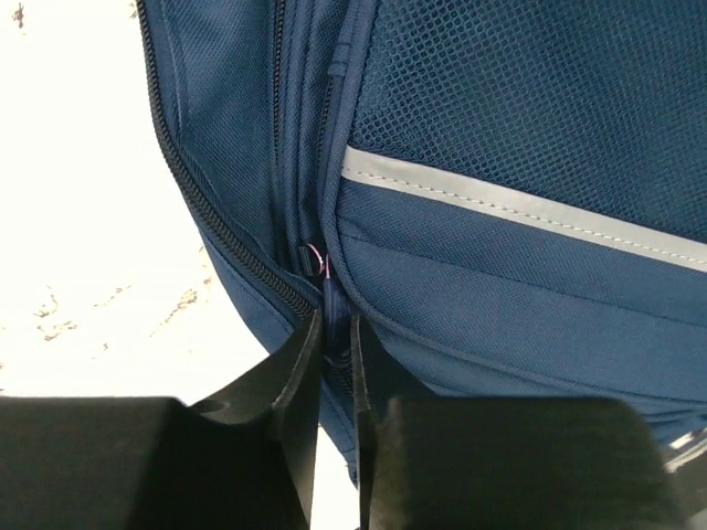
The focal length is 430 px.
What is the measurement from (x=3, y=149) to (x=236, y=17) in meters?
0.109

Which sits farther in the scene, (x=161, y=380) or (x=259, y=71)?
(x=161, y=380)

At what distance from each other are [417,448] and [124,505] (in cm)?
2.1

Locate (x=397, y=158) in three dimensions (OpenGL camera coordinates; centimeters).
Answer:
(1.1, 3.2, -12.3)

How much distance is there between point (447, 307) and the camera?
0.143 metres

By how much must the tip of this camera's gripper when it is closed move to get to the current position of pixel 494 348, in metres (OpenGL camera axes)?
(0.055, -0.009, -0.002)

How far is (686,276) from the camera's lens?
143 mm

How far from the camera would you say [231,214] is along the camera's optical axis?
14.5cm

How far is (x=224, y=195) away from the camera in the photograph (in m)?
0.144

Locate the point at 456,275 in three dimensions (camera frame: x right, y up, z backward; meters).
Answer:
(0.032, -0.002, -0.139)

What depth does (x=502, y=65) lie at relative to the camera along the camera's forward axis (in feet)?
0.374

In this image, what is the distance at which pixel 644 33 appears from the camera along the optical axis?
118 mm

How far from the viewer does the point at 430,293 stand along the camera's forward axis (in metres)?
0.141

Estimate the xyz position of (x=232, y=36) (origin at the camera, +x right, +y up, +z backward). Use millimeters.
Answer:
(-37, 70, -128)

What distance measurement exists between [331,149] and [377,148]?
0.042ft

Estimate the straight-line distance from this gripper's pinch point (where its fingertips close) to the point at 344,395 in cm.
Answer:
2.8

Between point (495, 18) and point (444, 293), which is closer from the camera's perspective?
point (495, 18)

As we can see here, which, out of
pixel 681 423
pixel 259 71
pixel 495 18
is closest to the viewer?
pixel 495 18

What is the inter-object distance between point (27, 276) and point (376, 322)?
5.86 inches

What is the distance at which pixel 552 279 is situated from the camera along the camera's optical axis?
13.9cm

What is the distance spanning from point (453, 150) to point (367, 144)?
0.024 metres

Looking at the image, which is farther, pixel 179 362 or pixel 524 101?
pixel 179 362

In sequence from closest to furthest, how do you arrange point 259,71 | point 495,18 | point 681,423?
1. point 495,18
2. point 259,71
3. point 681,423

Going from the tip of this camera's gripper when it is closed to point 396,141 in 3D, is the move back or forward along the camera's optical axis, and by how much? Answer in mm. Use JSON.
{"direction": "back", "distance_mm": 28}

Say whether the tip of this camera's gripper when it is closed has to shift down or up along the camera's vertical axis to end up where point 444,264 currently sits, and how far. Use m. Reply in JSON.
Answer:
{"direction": "up", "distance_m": 0.021}

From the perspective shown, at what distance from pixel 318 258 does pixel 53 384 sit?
14.8 cm

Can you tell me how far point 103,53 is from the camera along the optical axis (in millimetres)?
157
